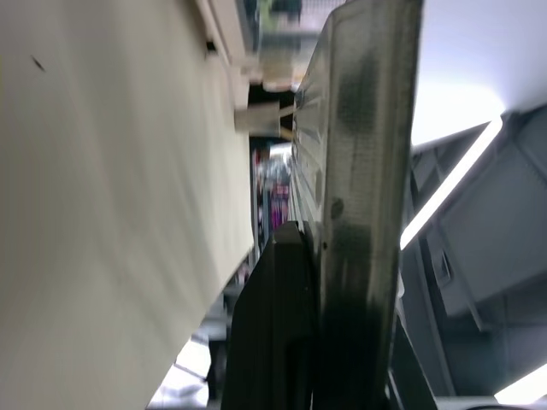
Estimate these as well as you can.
<question>Would you say the spot at pixel <299, 270> lies more than 10 centimeters from where the camera is?</question>
<answer>Nope</answer>
<question>Would you say the spot at pixel <95, 146> lies more than 30 centimeters from where the camera is?</question>
<answer>Nope</answer>
<question>Would you say the spot at pixel <162, 142> lies more than 32 centimeters from where the camera is?</question>
<answer>Nope</answer>
<question>Would you say the spot at pixel <232, 109> lies more than 71 centimeters from where the camera is?</question>
<answer>Nope</answer>
<question>Would you say the spot at pixel <107, 301> lies more than 6 centimeters from where the camera is?</question>
<answer>Yep</answer>
<question>Would you say the spot at pixel <105, 233> lies more than 27 centimeters from where the camera is?</question>
<answer>Nope</answer>
